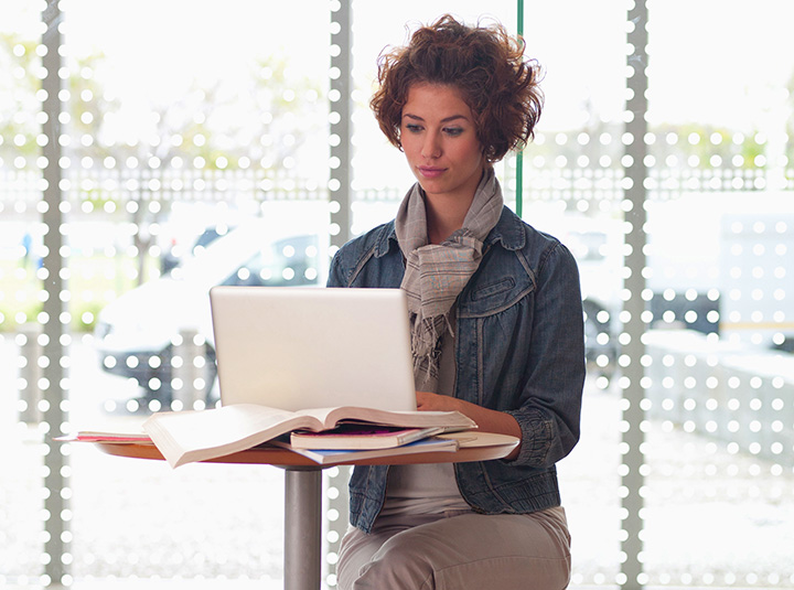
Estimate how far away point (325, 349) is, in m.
2.964
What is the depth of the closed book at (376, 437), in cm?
281.5
